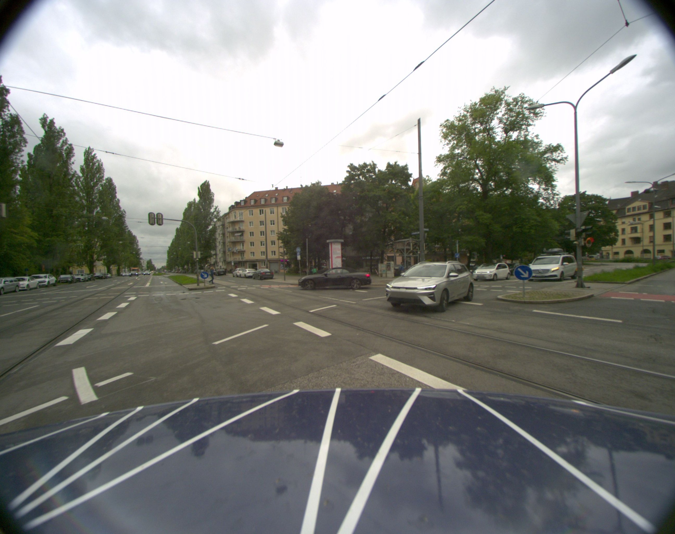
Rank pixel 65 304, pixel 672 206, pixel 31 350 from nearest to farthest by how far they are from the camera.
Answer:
pixel 31 350, pixel 65 304, pixel 672 206

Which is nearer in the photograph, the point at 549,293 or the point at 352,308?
the point at 352,308

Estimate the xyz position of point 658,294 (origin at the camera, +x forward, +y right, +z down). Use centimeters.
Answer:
(969, 1309, 102)

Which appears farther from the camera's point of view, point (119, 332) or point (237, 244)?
point (237, 244)

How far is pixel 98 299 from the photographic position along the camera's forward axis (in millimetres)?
13802

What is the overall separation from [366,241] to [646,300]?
24.3 metres

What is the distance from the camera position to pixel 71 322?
7878 millimetres

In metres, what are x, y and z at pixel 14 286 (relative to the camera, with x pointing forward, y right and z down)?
(21.28, -29.06, 1.52)

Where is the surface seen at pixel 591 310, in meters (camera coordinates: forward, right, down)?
(7.19, 7.66, 1.25)

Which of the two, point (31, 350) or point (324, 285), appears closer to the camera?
point (31, 350)

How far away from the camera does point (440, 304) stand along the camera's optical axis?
715 centimetres

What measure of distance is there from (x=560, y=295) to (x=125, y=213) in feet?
329

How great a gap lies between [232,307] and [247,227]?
5963cm

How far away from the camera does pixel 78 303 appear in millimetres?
12427

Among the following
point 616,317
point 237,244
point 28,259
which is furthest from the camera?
point 237,244

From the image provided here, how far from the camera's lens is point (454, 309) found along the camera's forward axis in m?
7.95

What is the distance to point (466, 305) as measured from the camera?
8.58 m

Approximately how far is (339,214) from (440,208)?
14777 millimetres

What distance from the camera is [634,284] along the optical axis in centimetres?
1299

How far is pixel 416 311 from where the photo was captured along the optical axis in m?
7.61

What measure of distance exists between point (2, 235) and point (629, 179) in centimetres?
8093

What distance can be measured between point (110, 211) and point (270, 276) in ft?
166

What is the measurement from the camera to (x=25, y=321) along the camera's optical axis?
8.30 metres
